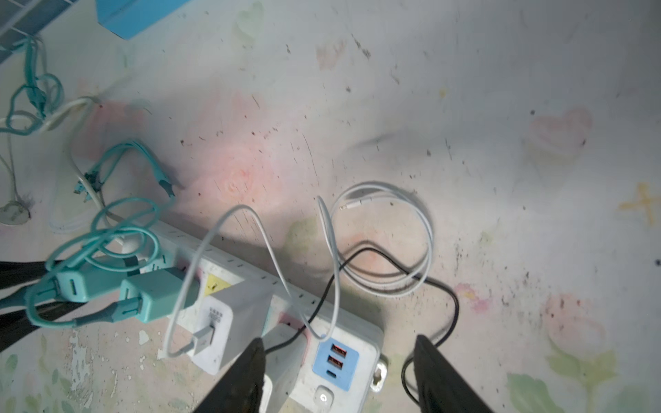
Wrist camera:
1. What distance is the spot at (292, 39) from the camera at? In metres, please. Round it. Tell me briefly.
The distance from the camera to the spot at (292, 39) is 0.23 metres.
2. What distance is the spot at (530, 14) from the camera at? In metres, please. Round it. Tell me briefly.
The distance from the camera to the spot at (530, 14) is 0.17 metres.
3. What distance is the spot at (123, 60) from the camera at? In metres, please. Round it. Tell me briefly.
The distance from the camera to the spot at (123, 60) is 0.31 metres.
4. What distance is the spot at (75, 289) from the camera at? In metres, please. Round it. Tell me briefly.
The distance from the camera to the spot at (75, 289) is 0.19 metres.
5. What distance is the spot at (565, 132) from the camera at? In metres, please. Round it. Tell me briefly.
The distance from the camera to the spot at (565, 132) is 0.17 metres.
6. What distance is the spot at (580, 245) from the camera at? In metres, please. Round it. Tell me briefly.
The distance from the camera to the spot at (580, 245) is 0.17 metres.
